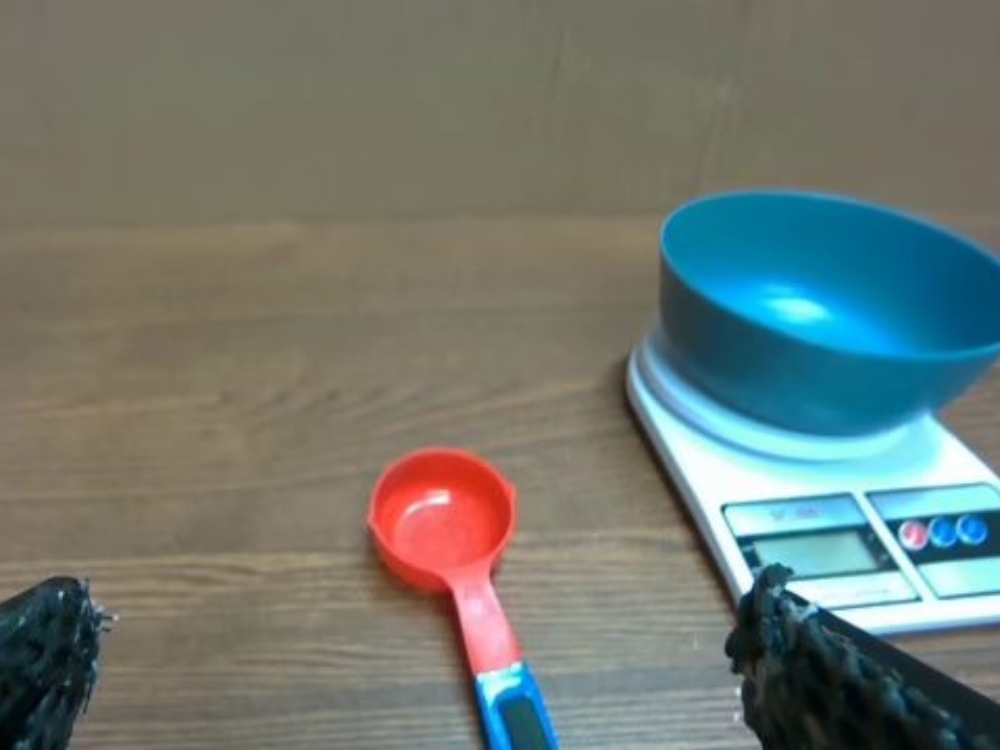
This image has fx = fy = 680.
How much do the fingers need to go left or right to get in line with the scoop at x=440, y=517?
Answer: 0.008 metres to the right.
Quick check: fingertips to the scoop at x=440, y=517, along the approach axis, how far?
A) 0.062 metres B) 0.090 metres C) 0.132 metres D) 0.193 metres
Answer: D)
